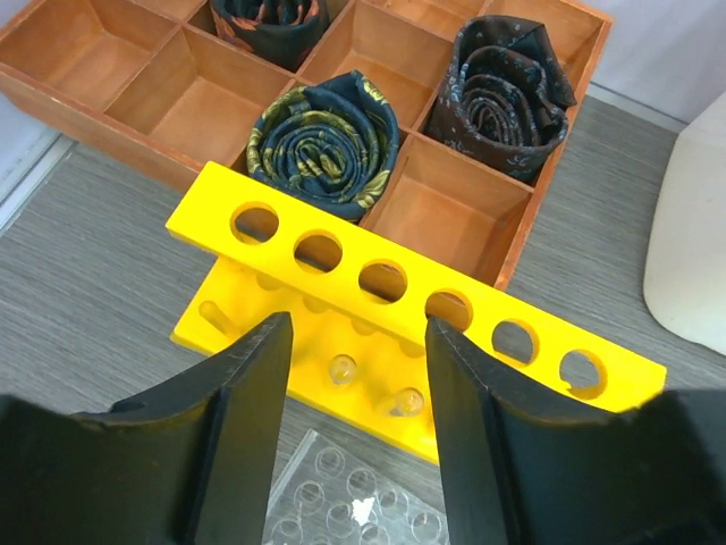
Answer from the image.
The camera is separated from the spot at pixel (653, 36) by 337 millimeters.
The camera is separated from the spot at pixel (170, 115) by 313 millimeters.
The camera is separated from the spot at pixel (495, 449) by 71 millimeters.
